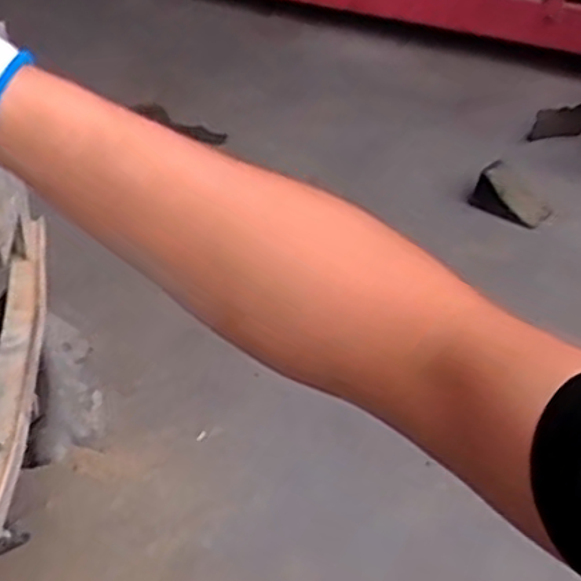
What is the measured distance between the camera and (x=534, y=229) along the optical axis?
5.836 feet

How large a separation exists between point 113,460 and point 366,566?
397 millimetres

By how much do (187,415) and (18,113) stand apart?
0.942 meters

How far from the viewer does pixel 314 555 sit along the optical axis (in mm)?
1069

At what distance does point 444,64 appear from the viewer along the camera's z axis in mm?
2686

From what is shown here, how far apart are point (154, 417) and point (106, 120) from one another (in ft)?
3.040

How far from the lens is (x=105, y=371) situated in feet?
3.997

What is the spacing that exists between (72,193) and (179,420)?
914 millimetres

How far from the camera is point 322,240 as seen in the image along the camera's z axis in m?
0.384

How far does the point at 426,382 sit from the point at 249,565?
760 millimetres

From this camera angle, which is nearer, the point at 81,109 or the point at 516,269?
the point at 81,109

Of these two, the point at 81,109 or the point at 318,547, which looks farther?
the point at 318,547

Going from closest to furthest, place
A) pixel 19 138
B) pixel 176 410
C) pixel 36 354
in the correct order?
pixel 19 138 < pixel 36 354 < pixel 176 410

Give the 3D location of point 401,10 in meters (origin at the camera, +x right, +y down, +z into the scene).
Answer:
(0.336, -0.850, 2.599)

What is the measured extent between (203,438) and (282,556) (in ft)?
0.802

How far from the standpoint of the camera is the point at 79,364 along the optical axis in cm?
94.3

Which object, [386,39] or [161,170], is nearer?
[161,170]

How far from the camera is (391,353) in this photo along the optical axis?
1.261 feet

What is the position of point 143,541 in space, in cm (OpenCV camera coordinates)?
(-19.5, 33.4, 110.3)

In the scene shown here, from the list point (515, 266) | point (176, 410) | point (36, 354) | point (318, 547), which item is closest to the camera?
point (36, 354)

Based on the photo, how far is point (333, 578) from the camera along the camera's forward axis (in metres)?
1.047

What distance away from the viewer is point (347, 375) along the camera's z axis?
1.291 feet

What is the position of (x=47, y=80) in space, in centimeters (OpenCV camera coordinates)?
(-10.0, -8.7, 35.0)
